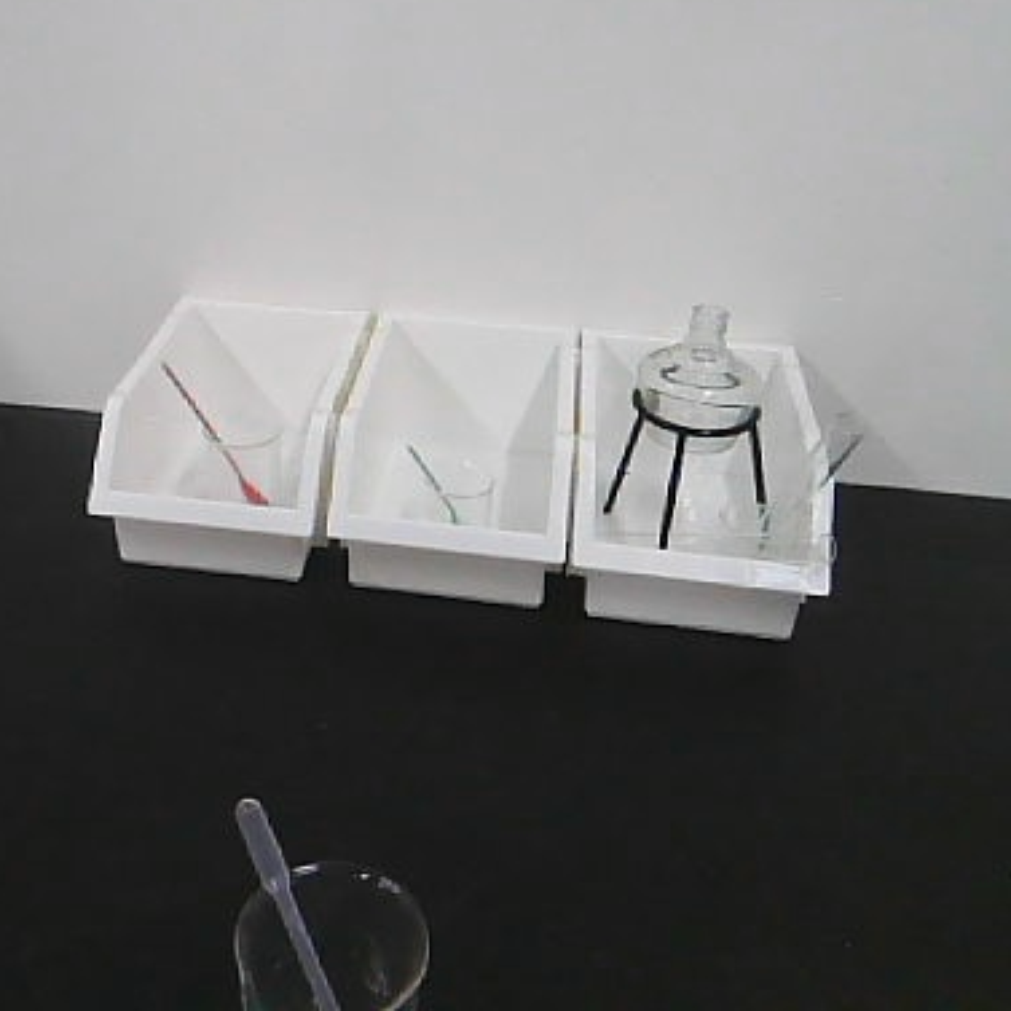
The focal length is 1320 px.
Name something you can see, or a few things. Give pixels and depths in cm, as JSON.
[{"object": "black wire tripod stand", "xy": [669, 500], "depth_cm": 98.3}, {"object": "red stirring rod", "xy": [253, 494], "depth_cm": 99.2}, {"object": "glass flask", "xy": [703, 387], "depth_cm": 84.7}]
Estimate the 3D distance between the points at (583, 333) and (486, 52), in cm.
22.3
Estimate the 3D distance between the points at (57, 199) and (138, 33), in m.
0.153
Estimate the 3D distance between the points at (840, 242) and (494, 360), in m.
0.266
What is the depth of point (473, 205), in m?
0.994
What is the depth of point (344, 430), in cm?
88.5
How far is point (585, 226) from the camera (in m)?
0.979
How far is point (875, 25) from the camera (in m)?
0.894
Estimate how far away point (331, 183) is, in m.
1.008
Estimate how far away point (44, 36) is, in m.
1.000
